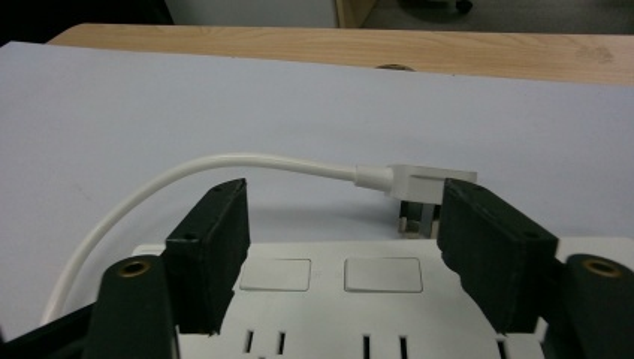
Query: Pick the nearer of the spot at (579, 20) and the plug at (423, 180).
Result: The plug at (423, 180)
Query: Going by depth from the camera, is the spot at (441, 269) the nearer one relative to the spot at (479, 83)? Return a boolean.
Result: True
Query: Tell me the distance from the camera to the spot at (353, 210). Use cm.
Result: 18.0 centimeters
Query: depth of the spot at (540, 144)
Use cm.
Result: 18.4 centimeters
